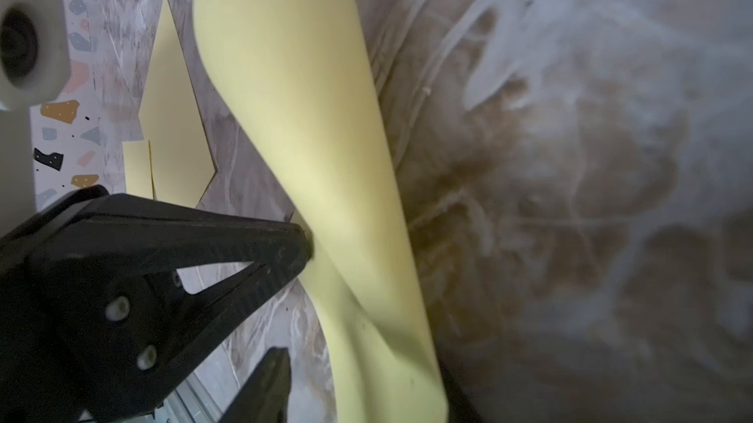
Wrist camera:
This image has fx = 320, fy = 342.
* **the paper near (x=169, y=112) offset from gripper (L/R):** 5.8 inches to the left
* **Vertical gripper aim correction toward the paper near (x=169, y=112) (wrist cam):** up
